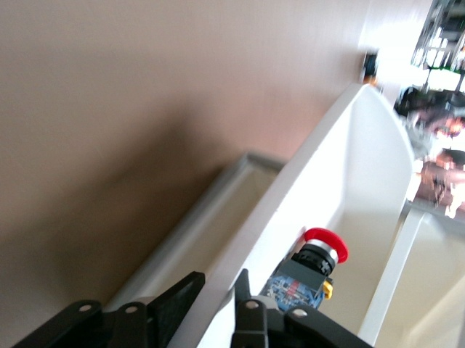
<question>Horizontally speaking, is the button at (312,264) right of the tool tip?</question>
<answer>yes</answer>
